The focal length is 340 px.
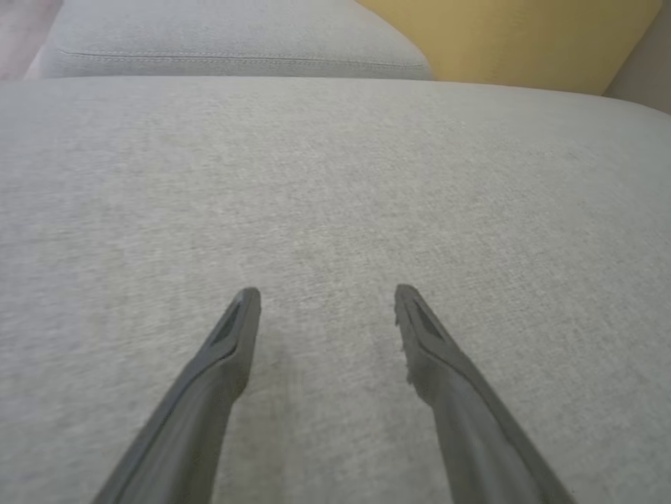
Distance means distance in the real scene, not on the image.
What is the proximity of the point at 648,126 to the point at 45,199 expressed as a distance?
51.2 cm

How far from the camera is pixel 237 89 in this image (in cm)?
24.1

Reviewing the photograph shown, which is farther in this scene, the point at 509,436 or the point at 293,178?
the point at 293,178

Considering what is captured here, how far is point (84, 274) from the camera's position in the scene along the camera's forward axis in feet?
0.37

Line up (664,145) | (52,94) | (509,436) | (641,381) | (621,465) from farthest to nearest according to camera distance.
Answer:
(664,145) → (52,94) → (641,381) → (621,465) → (509,436)

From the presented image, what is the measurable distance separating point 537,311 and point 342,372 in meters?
0.08

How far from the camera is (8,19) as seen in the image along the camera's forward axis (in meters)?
1.33

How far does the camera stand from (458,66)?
1.867 feet

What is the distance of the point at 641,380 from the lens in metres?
0.12

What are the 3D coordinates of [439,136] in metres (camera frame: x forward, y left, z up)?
(0.224, -0.067, 0.074)

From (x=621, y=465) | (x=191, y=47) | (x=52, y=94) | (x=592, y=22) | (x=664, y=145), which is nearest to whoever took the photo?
(x=621, y=465)

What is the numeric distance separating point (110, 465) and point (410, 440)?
0.257ft

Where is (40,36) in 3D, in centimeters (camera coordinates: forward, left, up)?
(123.0, 110.8, 81.3)

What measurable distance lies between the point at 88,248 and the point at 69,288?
1.8 cm

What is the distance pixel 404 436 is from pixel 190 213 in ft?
0.37

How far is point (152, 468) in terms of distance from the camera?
0.177 feet

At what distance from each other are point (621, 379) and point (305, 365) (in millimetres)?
115

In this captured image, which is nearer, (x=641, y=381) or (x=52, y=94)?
(x=641, y=381)

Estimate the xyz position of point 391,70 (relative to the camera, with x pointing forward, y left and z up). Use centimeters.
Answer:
(51.5, -8.3, 26.8)

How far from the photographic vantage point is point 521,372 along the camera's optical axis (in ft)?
0.38

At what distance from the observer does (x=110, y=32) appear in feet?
1.27

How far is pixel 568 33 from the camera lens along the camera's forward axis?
500 mm

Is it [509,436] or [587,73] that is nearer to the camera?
[509,436]
